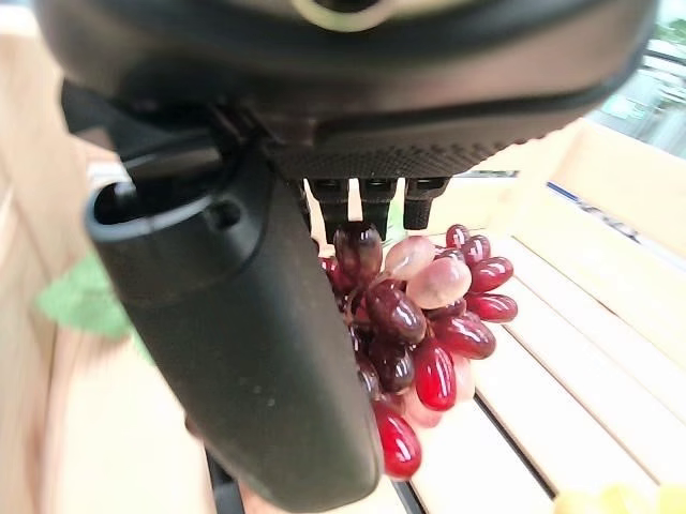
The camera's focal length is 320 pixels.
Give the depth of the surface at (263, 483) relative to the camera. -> 0.075 m
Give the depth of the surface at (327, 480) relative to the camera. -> 0.079 m
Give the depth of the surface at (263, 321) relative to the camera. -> 0.063 m
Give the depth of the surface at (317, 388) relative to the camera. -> 0.077 m
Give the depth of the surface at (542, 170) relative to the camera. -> 0.299 m
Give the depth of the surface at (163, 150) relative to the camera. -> 0.051 m
